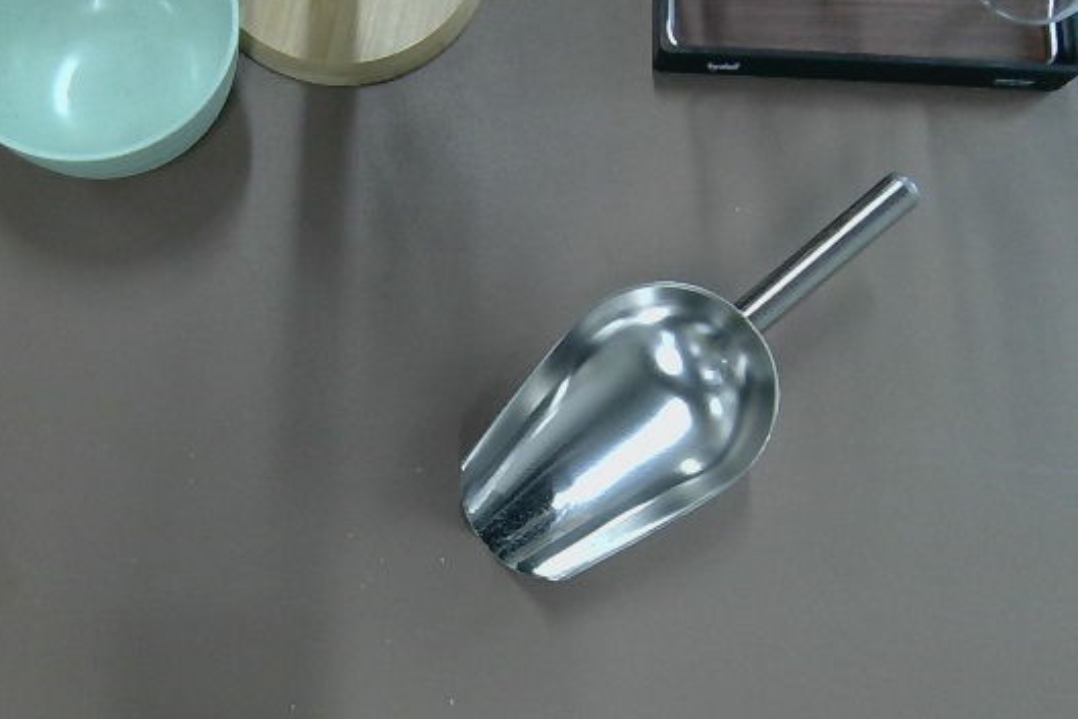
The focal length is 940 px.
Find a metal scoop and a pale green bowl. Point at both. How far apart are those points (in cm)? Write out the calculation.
Metal scoop: pixel (644, 414), depth ≈ 42.1 cm
Pale green bowl: pixel (96, 74), depth ≈ 46.6 cm
Offset across the image ≈ 31.2 cm
Depth offset = 46.6 − 42.1 = 4.5 cm
Straight-line distance = √(offset across the image² + depth offset²) = √(31.2² + 4.5²) = 31.5 cm
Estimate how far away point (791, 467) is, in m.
0.442
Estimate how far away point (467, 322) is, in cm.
45.3
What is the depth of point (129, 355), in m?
0.447
